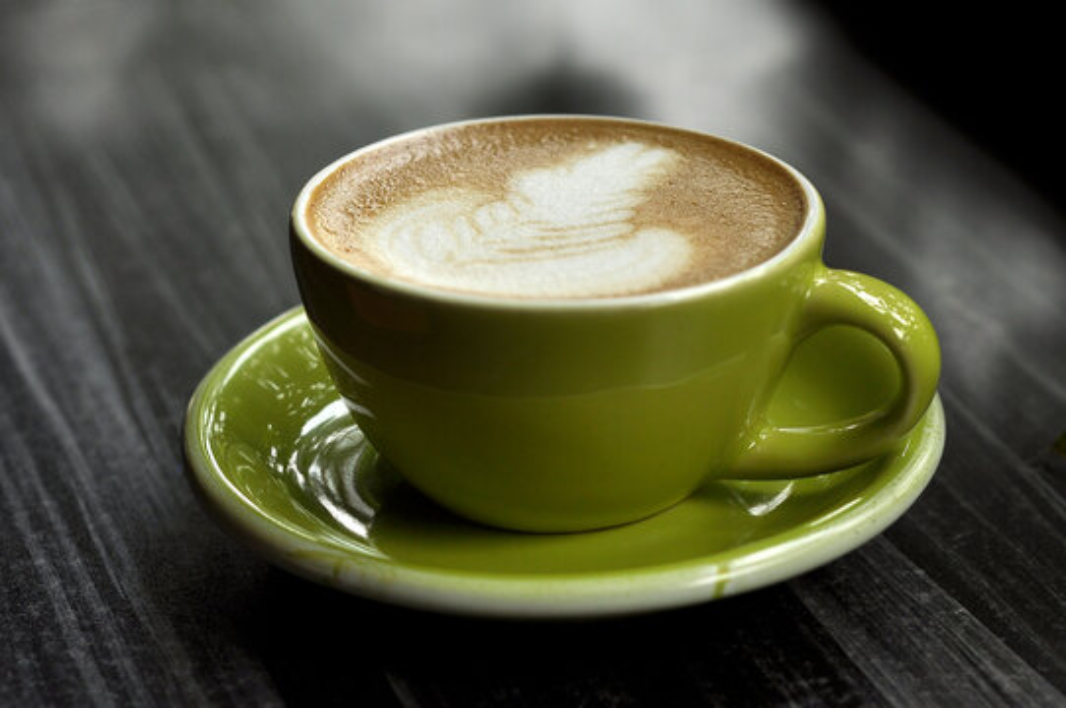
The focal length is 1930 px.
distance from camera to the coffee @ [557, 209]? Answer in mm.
Estimated at 414 mm.
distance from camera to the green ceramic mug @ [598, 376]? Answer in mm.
Estimated at 371 mm.
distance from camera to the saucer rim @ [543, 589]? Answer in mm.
Estimated at 353 mm.
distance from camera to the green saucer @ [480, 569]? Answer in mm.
Estimated at 389 mm.
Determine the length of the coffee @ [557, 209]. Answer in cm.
Around 10.6 cm long.
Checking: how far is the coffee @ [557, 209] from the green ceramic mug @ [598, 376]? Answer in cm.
Approximately 5.6 cm.
